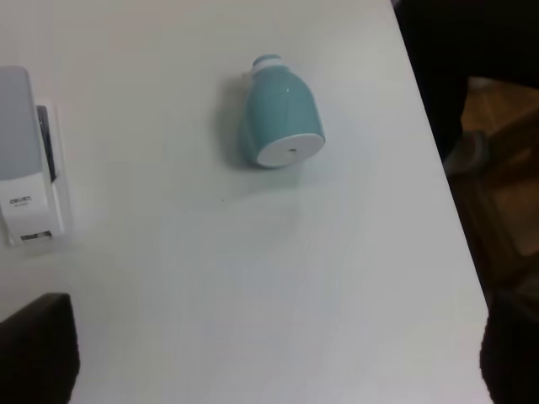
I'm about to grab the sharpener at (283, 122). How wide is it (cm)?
Somewhere near 6.7 cm.
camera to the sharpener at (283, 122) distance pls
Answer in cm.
About 40.0 cm from the camera.
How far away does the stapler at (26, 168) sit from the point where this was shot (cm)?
Roughly 39.0 cm.
